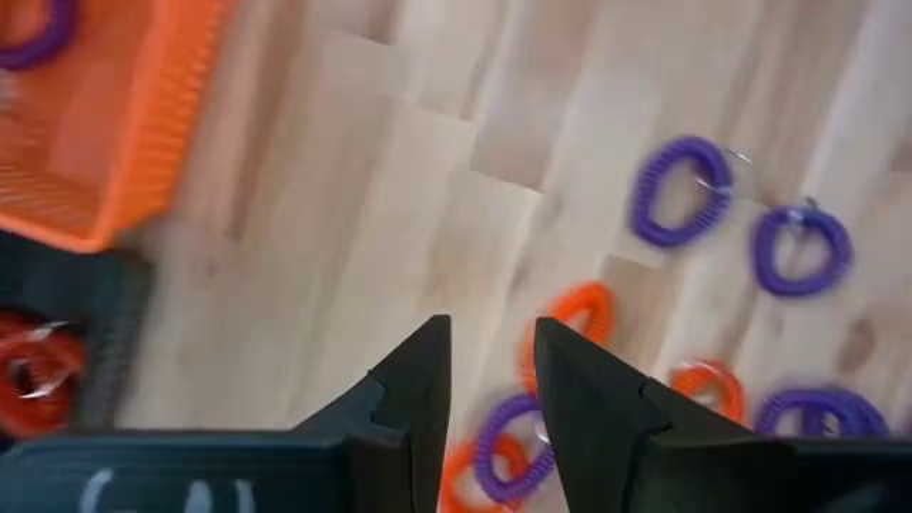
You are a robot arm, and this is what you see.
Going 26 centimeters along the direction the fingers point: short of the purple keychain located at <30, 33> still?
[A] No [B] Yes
A
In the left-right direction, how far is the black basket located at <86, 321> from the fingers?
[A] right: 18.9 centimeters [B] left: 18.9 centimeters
B
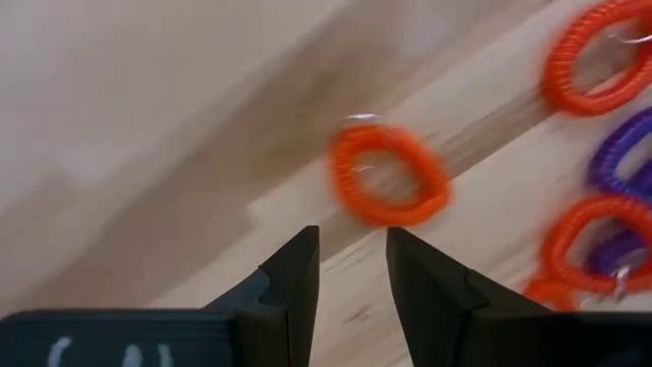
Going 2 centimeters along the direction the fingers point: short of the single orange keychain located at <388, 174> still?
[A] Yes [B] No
A
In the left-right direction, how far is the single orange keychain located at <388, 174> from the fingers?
Right: 1.5 centimeters
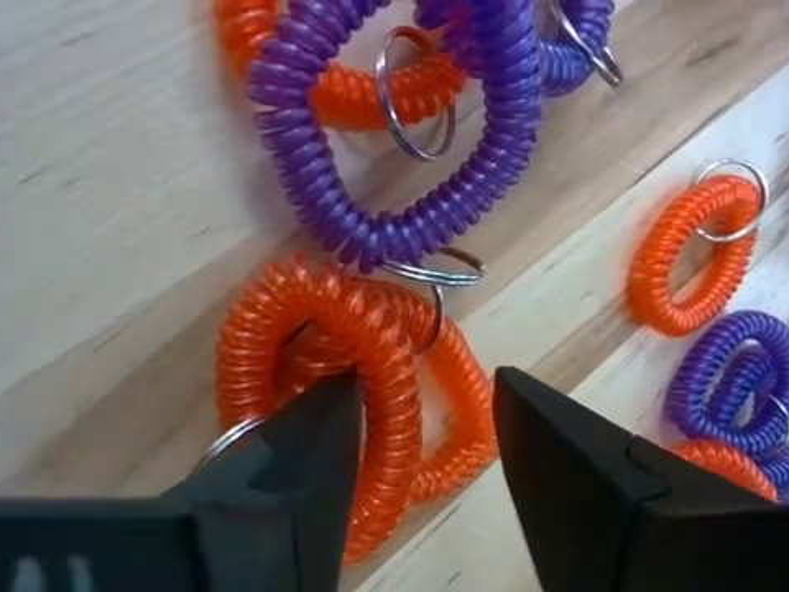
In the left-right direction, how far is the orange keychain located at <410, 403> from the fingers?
Left: 0.6 centimeters
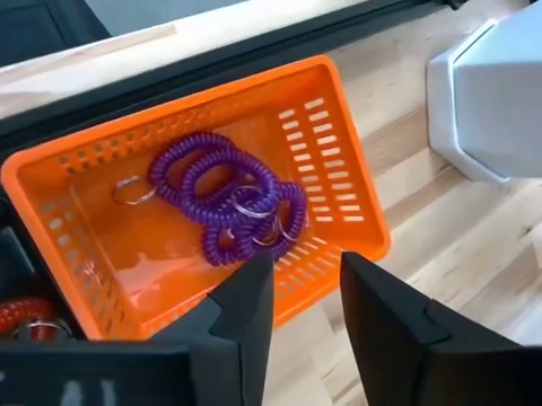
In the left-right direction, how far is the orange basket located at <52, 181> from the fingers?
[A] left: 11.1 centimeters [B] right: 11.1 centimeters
A
